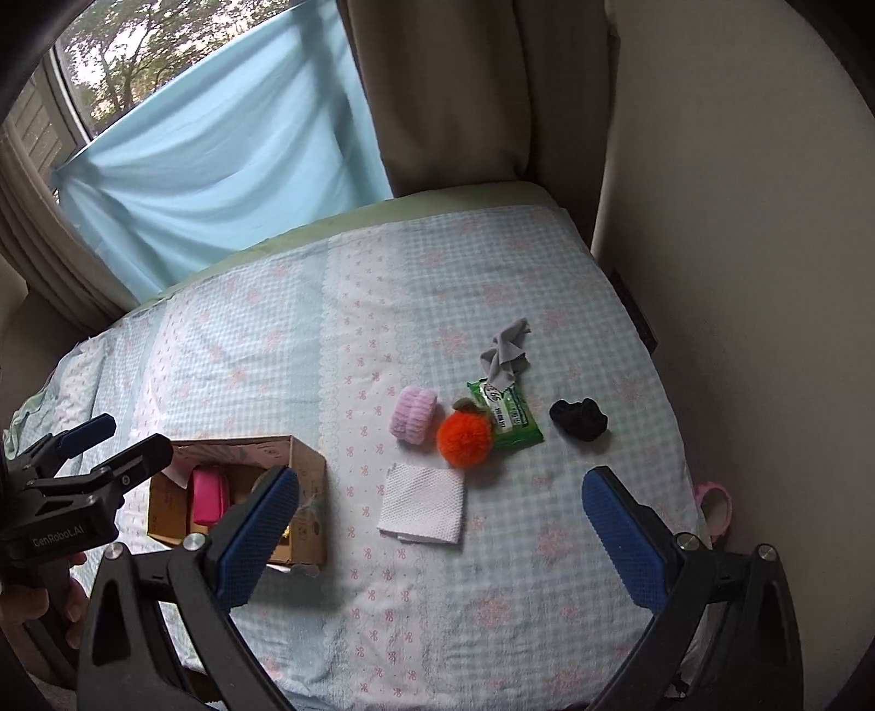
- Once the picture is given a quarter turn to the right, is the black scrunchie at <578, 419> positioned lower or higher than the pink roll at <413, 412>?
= lower
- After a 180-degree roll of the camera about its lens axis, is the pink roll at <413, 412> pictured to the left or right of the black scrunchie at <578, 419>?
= right
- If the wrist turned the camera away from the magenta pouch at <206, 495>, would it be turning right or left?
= right
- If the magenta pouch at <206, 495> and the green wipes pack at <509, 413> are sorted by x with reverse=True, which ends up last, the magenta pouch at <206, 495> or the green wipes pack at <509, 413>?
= the magenta pouch
